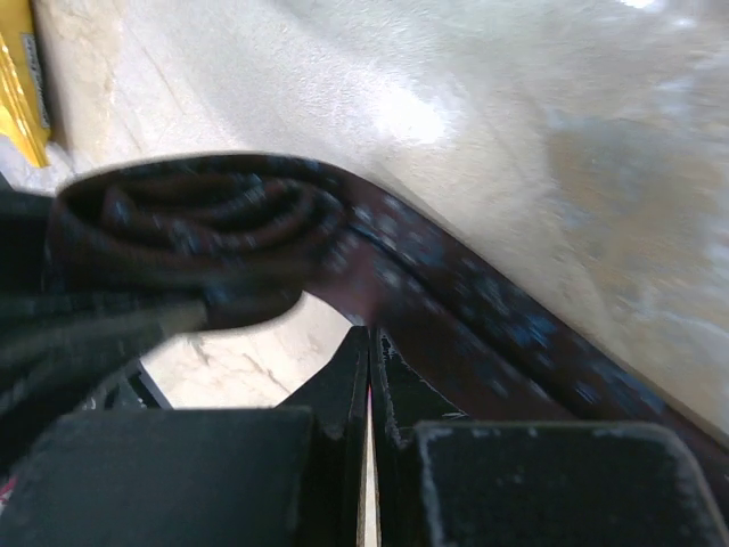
Prompt: So how far away from us is the point at <671, 416> in this picture (centimetres)? Answer in JSON.
Response: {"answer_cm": 11.7}

Prompt: Work out how far the point at <599, 87> is from the camera's viewpoint. [centimetres] Answer in JSON.
Response: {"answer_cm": 10.8}

Prompt: Looking from the camera, how much further away is the point at <704, 398> than the point at <23, 342> (centimetres)? Answer in JSON.
Response: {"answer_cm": 3.7}

Prompt: How far does the camera sit from the point at <546, 214> (centimetres)? Answer in JSON.
Response: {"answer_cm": 12.3}

Prompt: What distance is the point at <89, 51> from the camera at (centimetres)? Answer in JSON.
Response: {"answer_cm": 23.3}

Prompt: How far is the point at <327, 194> from me, looking through this camera (centimetres)? Answer in JSON.
Response: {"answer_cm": 14.2}

Prompt: The point at <89, 51> and the point at <23, 342>: distance (centimetres)? Answer in JSON.
Response: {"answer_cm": 22.3}

Prompt: In three-dimensional space, how far apart are the point at <671, 416> and the point at <546, 214> (centimetres)? Answer in JSON.
Response: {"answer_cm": 6.3}

